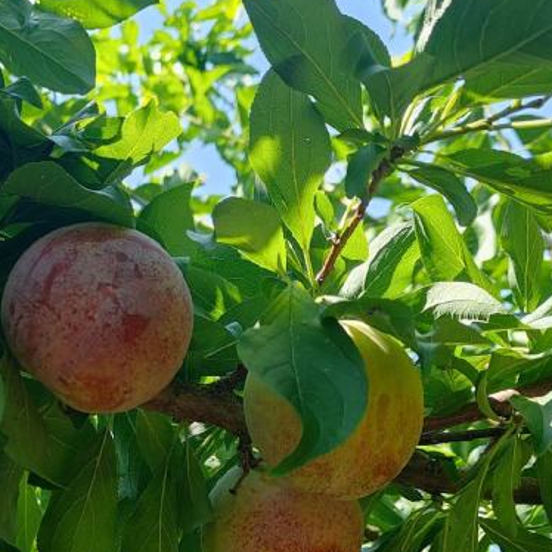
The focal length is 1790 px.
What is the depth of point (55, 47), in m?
0.532
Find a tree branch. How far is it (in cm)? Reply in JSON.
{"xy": [359, 211], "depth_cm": 50.0}
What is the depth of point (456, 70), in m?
0.448
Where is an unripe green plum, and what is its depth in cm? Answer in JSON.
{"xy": [98, 316], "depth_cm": 45.3}
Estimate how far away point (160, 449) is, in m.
0.545
